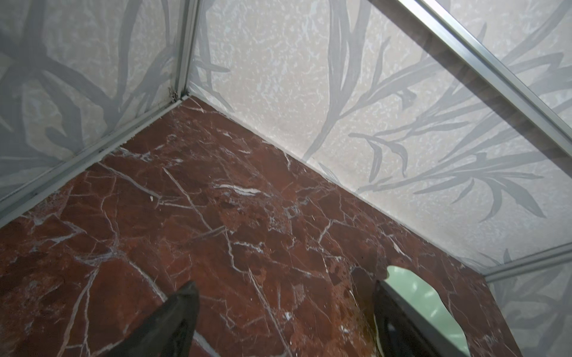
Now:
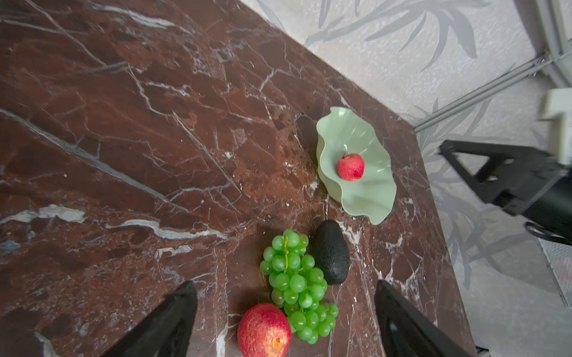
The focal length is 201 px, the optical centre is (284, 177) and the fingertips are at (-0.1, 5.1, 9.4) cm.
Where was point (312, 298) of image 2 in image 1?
out of view
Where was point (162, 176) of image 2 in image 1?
[230, 340]
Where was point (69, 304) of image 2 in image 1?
out of view
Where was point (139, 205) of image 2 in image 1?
out of view
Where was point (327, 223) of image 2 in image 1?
out of view
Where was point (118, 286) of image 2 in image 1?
out of view
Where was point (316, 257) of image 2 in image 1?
out of view
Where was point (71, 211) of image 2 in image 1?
out of view
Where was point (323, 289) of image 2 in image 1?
out of view
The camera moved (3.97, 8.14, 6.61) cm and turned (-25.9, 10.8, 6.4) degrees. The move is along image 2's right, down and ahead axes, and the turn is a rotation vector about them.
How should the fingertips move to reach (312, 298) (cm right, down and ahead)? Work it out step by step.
In image 1: out of view, so can't triangulate
Estimated depth ≈ 25.6 cm
Right of the camera ≈ 3.5 cm
Down from the camera ≈ 14.4 cm
From the fingertips = (right, down, depth) - fingertips = (3.5, 14.4, 25.6) - (-0.1, 5.1, 9.4) = (3.6, 9.3, 16.2) cm
Would closing now pinch that exact spot? no
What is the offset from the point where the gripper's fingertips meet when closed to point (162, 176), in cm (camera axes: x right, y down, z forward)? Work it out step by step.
In image 1: (230, 340)
Lens distortion: small, but non-square pixels can throw off triangulation
Estimated depth ≈ 24.9 cm
Right of the camera = (x - centre x) * depth / focal length = (162 - 284) * 24.9 / 201 = -15.1 cm
Down from the camera = (y - centre y) * depth / focal length = (176 - 177) * 24.9 / 201 = -0.1 cm
From the fingertips = (right, down, depth) - fingertips = (-15.1, -0.1, 24.9) - (-0.1, 5.1, 9.4) = (-15.0, -5.2, 15.5) cm
Would closing now pinch that exact spot? no
